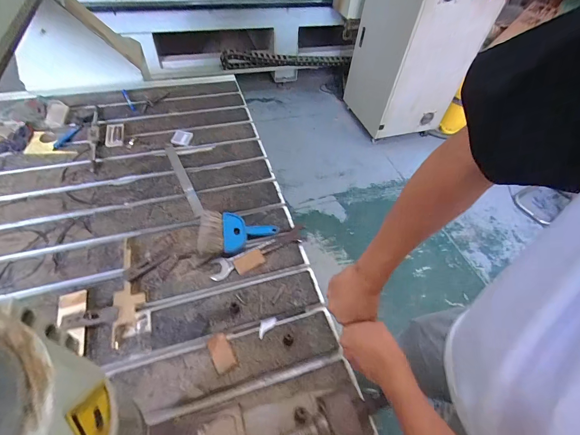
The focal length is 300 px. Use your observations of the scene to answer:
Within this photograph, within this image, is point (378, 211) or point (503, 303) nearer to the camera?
point (503, 303)

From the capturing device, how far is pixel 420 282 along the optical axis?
1589 mm

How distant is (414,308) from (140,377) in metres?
1.36

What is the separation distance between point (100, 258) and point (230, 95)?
29.95 inches

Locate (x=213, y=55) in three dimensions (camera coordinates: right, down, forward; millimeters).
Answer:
(-536, -1135, 2074)

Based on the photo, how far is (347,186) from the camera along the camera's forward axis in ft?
6.90

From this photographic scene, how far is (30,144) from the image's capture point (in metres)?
0.87

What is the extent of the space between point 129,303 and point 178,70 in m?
1.91

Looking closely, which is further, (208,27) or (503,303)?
(208,27)

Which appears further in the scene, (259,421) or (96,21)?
(96,21)

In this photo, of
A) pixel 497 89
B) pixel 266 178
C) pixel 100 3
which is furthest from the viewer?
pixel 100 3

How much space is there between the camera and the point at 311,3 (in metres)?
2.10

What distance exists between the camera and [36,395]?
0.14 metres

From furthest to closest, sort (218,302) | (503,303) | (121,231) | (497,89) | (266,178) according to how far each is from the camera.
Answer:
(266,178) > (121,231) > (218,302) > (503,303) > (497,89)

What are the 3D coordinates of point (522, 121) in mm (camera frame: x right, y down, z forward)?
(228, -94, 290)

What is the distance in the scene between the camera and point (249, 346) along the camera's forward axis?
22.60 inches

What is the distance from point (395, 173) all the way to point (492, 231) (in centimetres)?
69.7

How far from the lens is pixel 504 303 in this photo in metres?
0.33

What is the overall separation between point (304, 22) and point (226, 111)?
1.59 meters

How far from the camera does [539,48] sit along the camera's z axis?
10.50 inches

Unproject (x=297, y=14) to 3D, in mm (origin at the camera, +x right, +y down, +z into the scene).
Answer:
(50, -1426, 2073)

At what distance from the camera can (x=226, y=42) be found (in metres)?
2.10

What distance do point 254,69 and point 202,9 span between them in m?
0.65
